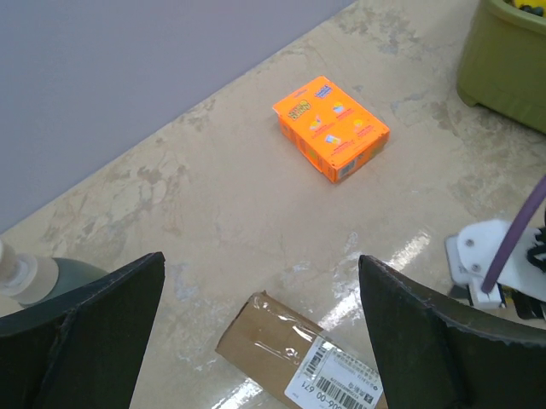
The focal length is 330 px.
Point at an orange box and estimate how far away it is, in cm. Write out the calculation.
Pixel: (338, 135)
Endpoints: (296, 91), (366, 162)
Size in the image = √((366 − 296)² + (162 − 91)²) = 100 px
Actual size ≈ 15.8 cm
Depth = focal length × actual size / size in the image = 330 × 15.8 / 100 = 52.1 cm
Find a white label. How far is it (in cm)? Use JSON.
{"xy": [330, 379], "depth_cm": 31.5}
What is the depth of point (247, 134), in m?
0.556
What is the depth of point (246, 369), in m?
0.328
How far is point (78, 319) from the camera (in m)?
0.084
